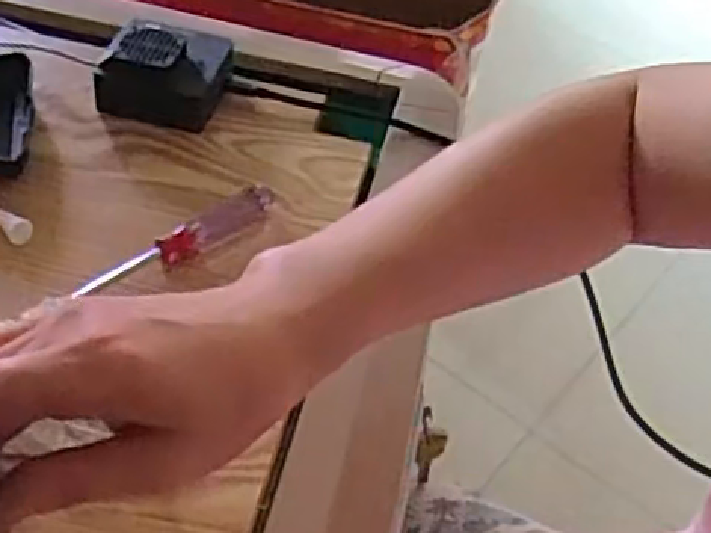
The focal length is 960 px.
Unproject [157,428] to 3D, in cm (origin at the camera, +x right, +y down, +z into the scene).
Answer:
(-6.0, 4.9, 29.4)

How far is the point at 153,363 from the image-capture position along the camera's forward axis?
11.39 inches

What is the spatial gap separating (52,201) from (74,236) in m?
0.029

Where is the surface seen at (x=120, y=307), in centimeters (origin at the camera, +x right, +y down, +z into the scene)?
(-7.5, 1.3, 30.5)

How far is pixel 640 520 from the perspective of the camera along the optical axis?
137.9cm

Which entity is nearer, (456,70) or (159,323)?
(159,323)

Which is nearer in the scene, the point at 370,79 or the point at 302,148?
the point at 302,148

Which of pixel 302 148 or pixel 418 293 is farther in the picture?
pixel 302 148

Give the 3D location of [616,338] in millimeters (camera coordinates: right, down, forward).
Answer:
(238, 65, 894)

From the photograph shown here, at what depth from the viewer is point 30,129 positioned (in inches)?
23.83

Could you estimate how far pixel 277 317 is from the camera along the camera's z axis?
323 mm

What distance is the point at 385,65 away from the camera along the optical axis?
2.383 ft

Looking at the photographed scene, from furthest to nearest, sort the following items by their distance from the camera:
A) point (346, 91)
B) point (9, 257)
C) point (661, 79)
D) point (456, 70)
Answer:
point (456, 70) → point (346, 91) → point (9, 257) → point (661, 79)

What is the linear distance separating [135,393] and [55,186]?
33.2cm

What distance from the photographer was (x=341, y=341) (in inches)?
13.33

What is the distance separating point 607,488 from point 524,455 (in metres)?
0.123

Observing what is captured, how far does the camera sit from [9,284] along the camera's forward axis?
0.536 meters

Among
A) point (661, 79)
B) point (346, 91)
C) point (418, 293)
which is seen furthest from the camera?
point (346, 91)

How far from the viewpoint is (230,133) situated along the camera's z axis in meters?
0.636

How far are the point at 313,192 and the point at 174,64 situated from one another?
0.126 m

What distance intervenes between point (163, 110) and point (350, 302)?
33.9cm

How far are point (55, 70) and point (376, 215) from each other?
0.374 meters

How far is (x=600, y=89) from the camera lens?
1.374ft
